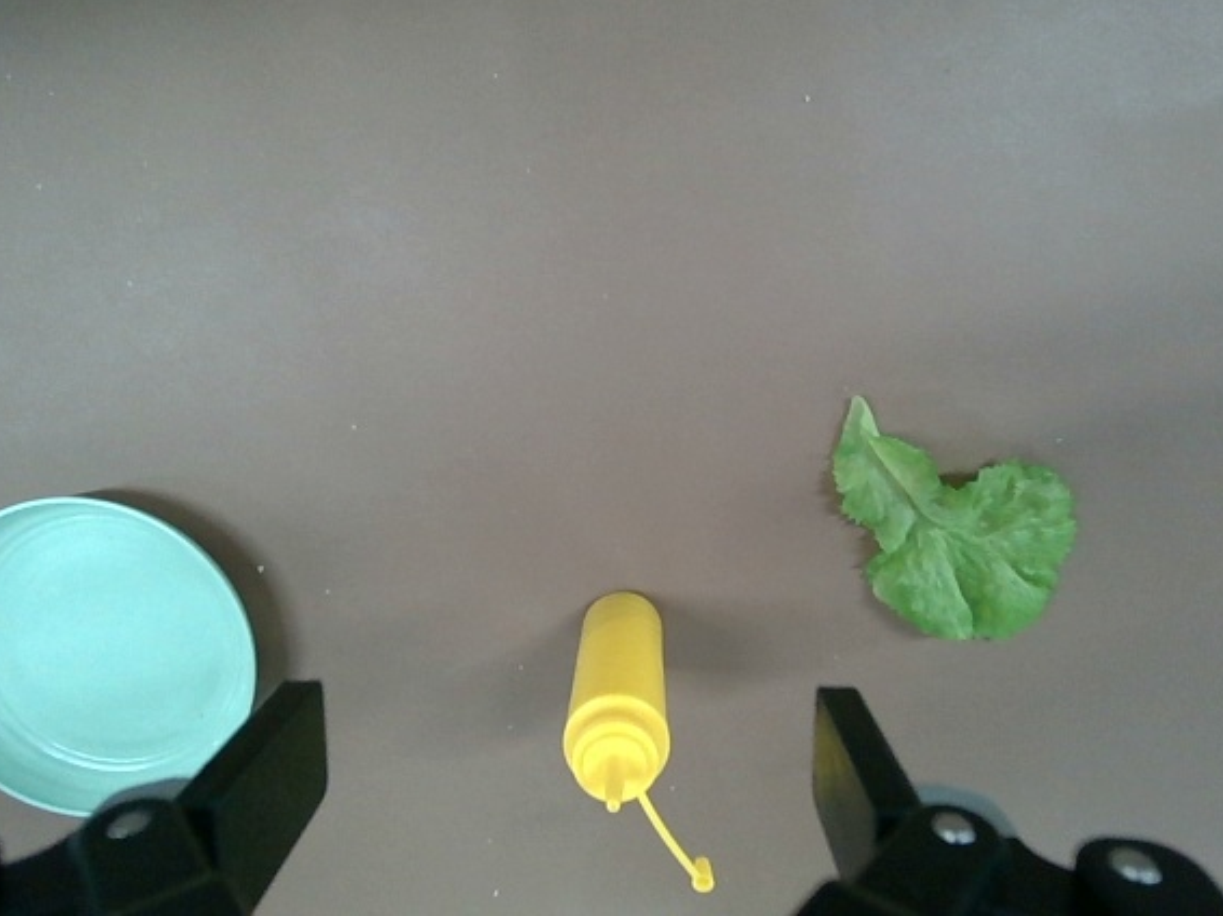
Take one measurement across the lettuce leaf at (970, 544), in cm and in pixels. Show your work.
Real size ≈ 13.8 cm
Edge pixels: (840, 495), (1056, 577)
Size in pixels = √((1056 - 840)² + (577 - 495)²) = 231 px
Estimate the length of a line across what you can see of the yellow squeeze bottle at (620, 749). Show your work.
Real size ≈ 4.5 cm
Edge pixels: (568, 761), (667, 740)
Size in pixels = √((667 - 568)² + (761 - 740)²) = 101 px
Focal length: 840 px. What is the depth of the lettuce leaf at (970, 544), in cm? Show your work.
Distance = focal length · real size / size in pixels = 840 · 13.8 / 231 = 50.2 cm
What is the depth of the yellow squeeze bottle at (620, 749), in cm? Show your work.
Distance = focal length · real size / size in pixels = 840 · 4.5 / 101 = 37.4 cm
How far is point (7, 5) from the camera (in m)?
0.458
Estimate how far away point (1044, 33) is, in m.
0.456
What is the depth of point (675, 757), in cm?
52.0
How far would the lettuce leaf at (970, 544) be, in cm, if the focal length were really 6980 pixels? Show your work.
Distance = focal length · real size / size in pixels = 6980 · 13.8 / 231 = 417.0 cm
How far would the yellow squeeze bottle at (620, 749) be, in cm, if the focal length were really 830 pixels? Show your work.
Distance = focal length · real size / size in pixels = 830 · 4.5 / 101 = 37.0 cm
